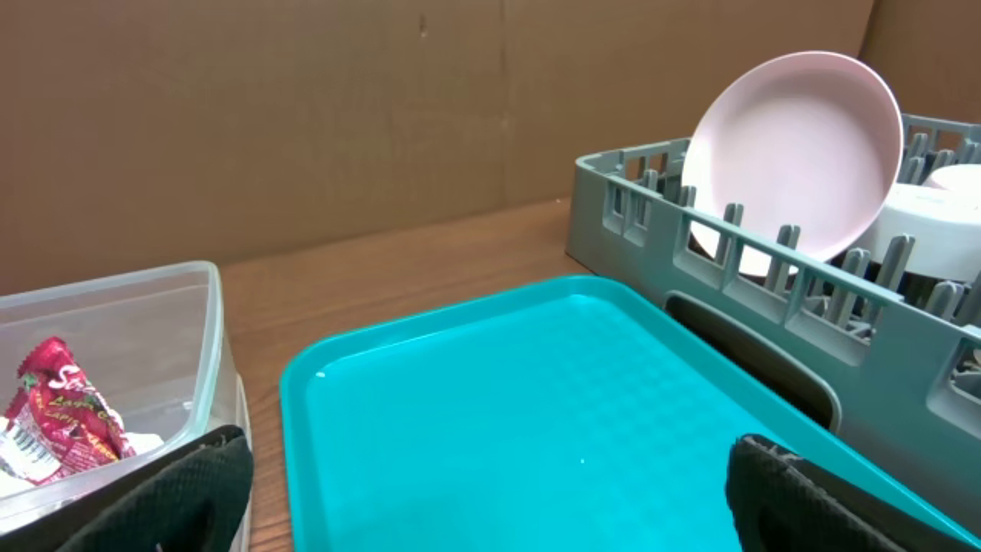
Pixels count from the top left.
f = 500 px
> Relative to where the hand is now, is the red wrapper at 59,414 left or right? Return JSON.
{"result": "left"}
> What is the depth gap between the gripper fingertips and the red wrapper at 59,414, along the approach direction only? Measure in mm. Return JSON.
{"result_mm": 117}
